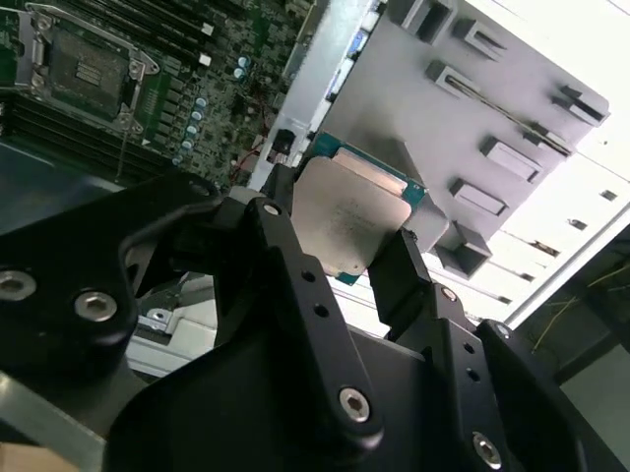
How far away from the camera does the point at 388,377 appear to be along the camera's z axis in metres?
0.080

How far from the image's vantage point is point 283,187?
0.129 m

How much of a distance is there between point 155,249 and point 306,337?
0.049 meters

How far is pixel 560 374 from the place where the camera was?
177.5 cm

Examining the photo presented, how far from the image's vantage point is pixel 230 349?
72mm

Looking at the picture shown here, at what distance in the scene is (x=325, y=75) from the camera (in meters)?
0.176

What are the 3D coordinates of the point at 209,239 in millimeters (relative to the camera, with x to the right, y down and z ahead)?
(-27, 1, 102)

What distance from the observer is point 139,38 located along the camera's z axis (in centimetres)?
30.4

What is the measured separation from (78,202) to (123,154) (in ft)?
0.190

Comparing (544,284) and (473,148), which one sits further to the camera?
(544,284)

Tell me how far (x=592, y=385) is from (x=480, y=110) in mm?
1889

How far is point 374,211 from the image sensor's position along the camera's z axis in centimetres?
14.0

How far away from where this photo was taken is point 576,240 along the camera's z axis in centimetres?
42.4

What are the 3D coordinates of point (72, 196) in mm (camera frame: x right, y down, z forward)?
(-209, -33, 335)

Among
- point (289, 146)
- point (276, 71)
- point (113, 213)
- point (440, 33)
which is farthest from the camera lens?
point (276, 71)

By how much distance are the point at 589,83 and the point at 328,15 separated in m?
0.293

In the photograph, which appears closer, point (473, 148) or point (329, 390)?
point (329, 390)

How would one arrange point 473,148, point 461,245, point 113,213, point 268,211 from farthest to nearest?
1. point 461,245
2. point 473,148
3. point 268,211
4. point 113,213

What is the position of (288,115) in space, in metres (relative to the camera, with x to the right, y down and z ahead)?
(-0.012, -0.057, 0.186)

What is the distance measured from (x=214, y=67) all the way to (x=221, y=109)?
3.5 centimetres

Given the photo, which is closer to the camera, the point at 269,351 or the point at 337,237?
the point at 269,351

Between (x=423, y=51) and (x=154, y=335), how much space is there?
30.3 centimetres

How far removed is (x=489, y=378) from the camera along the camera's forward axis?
0.087 metres
